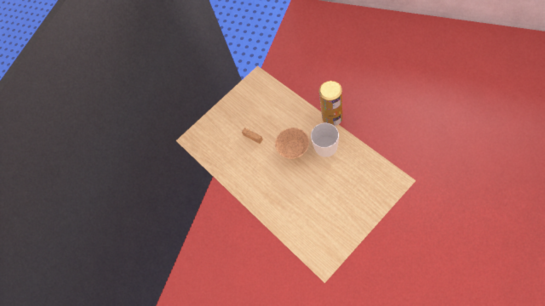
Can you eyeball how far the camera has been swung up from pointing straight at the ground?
27 deg

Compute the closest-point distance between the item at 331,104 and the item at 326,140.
2.4 cm

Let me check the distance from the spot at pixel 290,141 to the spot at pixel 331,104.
15.6 cm

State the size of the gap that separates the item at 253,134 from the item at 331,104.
16.4 cm

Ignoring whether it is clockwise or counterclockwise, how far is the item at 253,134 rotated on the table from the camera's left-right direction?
33 deg

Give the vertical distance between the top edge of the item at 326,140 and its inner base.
6.0 cm

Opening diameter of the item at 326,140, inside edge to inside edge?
6.4 cm

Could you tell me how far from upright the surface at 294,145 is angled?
90 deg

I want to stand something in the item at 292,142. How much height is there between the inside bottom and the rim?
3.2 cm

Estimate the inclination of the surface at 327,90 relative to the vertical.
90 deg

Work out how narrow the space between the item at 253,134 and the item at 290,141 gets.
4.6 cm

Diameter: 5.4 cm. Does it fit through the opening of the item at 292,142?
yes

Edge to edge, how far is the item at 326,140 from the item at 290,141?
0.7 cm

